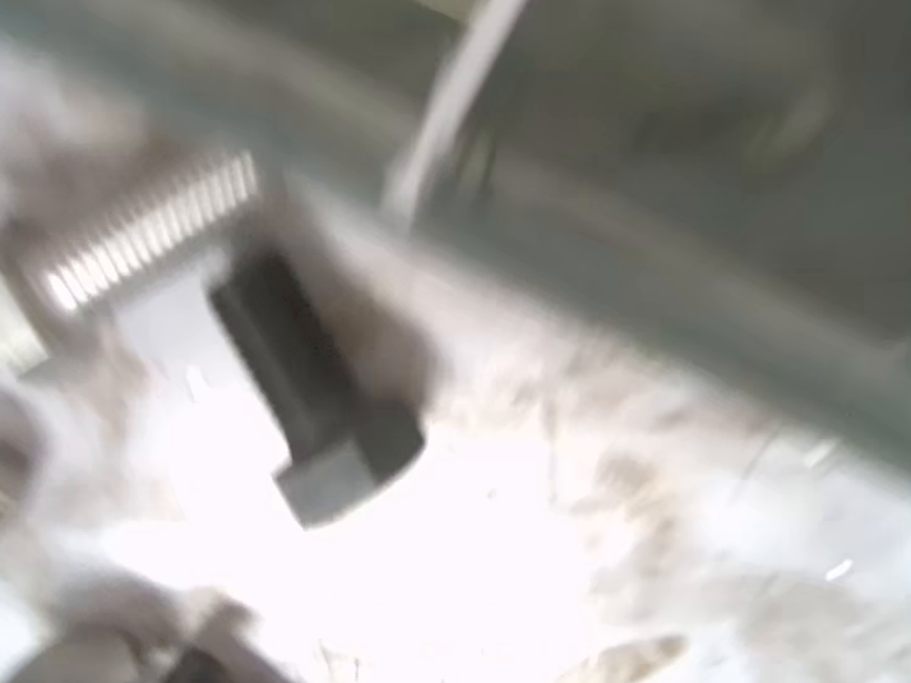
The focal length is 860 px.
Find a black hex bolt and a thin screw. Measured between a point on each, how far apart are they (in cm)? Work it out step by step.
Black hex bolt: pixel (348, 430), depth ≈ 13.3 cm
Thin screw: pixel (26, 303), depth ≈ 12.9 cm
Gap across the image ≈ 5.1 cm
Depth gap = 13.3 - 12.9 = 0.4 cm
Total distance = sqrt(gap across the image^2 + depth gap^2) = sqrt(5.1^2 + 0.4^2) = 5.1 cm
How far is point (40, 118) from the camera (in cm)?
14.4
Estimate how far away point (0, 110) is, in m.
0.145
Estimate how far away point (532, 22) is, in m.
0.132
